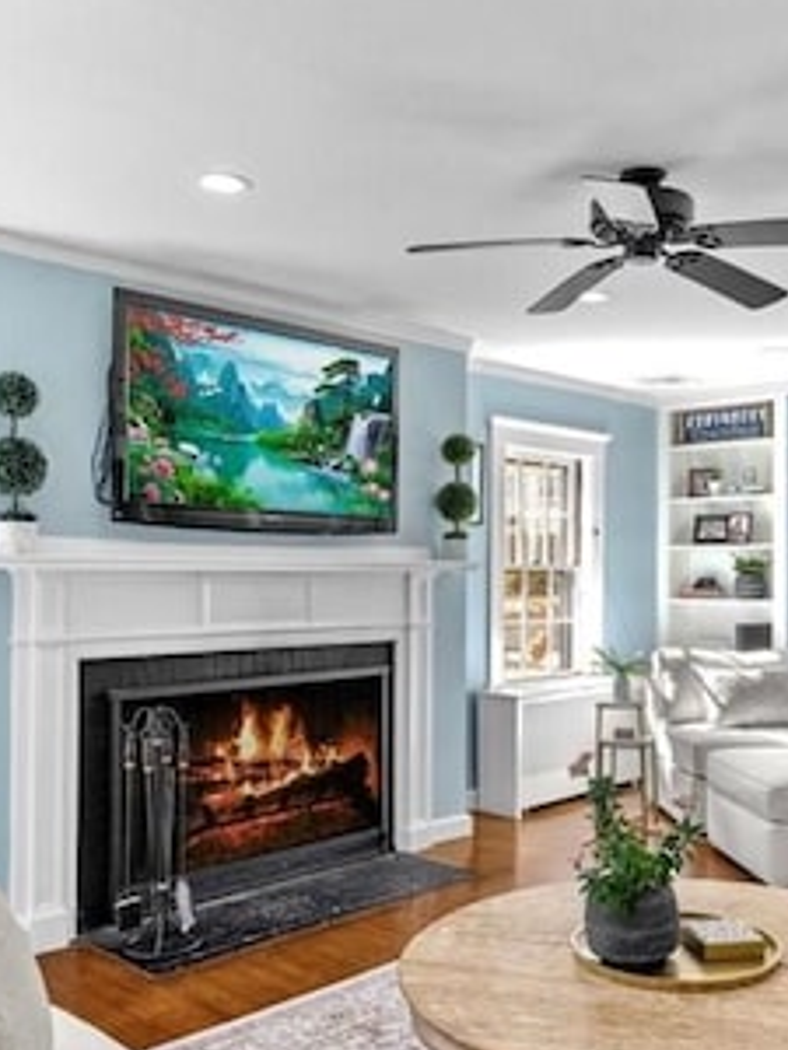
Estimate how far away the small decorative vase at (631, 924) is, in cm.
237.7
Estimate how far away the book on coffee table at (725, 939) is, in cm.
242.8
